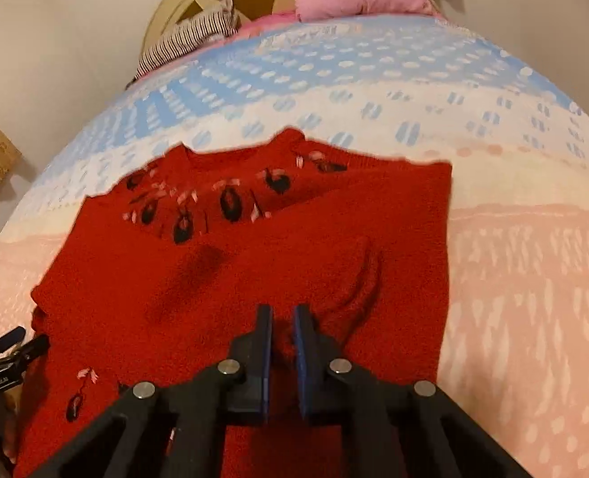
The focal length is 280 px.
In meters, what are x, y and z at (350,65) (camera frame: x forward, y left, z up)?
(0.379, -0.095, 0.282)

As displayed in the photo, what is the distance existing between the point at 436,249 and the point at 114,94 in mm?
2373

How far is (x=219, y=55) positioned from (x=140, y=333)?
85.6 centimetres

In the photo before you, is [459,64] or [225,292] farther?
[459,64]

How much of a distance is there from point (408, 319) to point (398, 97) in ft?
0.855

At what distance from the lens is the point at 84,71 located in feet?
4.472

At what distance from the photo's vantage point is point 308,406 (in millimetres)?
65

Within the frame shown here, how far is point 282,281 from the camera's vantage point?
0.489 ft

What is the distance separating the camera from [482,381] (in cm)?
10.1

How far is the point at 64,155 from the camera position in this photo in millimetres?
657

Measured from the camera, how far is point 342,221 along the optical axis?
0.170 meters

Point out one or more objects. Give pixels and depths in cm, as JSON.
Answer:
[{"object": "striped cloth", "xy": [191, 36], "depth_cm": 104.2}, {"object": "small red knitted sweater", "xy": [258, 256], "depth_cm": 16.6}]

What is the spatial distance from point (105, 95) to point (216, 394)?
246.2 centimetres

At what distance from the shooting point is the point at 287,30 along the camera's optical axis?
75.4cm

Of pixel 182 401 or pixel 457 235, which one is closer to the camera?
pixel 182 401

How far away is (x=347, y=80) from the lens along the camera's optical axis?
1.097 ft

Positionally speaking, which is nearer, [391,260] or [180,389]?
[180,389]

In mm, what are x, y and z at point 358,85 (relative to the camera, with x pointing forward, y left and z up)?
(314, -86, 200)
